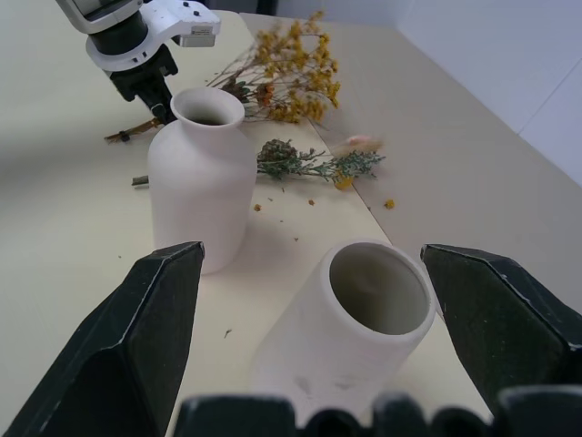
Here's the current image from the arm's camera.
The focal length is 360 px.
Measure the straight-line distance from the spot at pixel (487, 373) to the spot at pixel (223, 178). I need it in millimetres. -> 187
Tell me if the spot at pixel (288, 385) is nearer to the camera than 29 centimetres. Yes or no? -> yes
